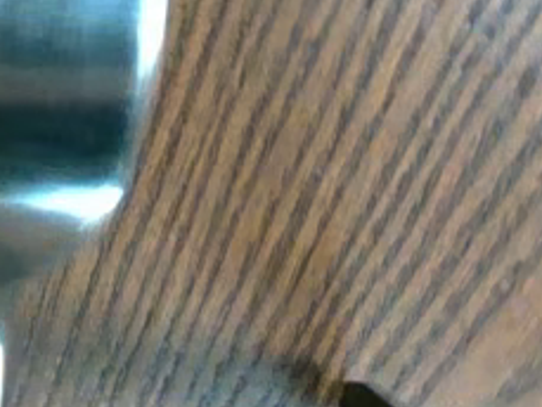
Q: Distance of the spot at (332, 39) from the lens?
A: Estimated at 8.3 cm.
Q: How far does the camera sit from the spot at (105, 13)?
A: Approximately 7.1 cm.
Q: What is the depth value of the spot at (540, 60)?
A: Looks like 9.0 cm.
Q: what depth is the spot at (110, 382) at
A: Approximately 9.7 cm.
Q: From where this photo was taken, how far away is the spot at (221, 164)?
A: The camera is 8.6 cm from the spot at (221, 164).
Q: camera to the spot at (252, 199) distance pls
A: The camera is 8.9 cm from the spot at (252, 199).
